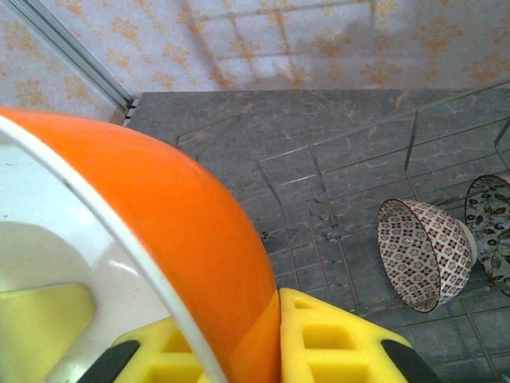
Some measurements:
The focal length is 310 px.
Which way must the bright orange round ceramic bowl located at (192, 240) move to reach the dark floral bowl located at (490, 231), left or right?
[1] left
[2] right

2

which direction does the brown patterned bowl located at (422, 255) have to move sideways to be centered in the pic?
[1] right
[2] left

2

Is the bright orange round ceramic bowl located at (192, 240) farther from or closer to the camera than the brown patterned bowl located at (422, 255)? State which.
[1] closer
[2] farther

1

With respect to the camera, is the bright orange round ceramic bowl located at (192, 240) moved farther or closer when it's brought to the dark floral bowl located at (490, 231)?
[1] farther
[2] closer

1

